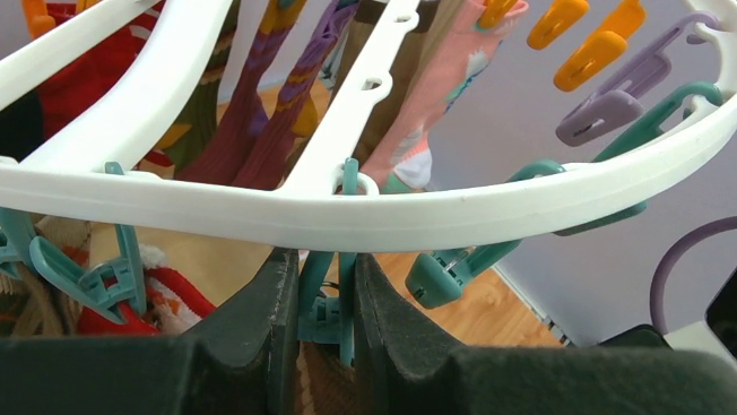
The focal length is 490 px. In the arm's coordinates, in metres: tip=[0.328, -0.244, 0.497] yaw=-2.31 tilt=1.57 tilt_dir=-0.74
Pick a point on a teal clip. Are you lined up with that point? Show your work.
Teal clip: at (330, 317)
Where the gripper would land if it went straight down: (327, 258)
Gap right in the picture ≈ 0.003 m
Gap up in the picture ≈ -0.018 m
Picture right, in the arm's axes = (cos(yaw), sin(yaw)) = (cos(-2.31), sin(-2.31)) = (-0.674, -0.739)
Picture up, in the arm's axes = (-sin(yaw), cos(yaw)) = (0.739, -0.674)
Move = gap right * picture right + gap up * picture up = 0.003 * (-0.674, -0.739) + (-0.018) * (0.739, -0.674) = (-0.015, 0.010) m
Target = tip + move = (0.328, -0.244) + (-0.015, 0.010) = (0.313, -0.234) m
Length of the move = sqrt((-0.015)^2 + 0.010^2) = 0.018 m
Lined up (within 0.02 m)? 0.018 < 0.02, so yes
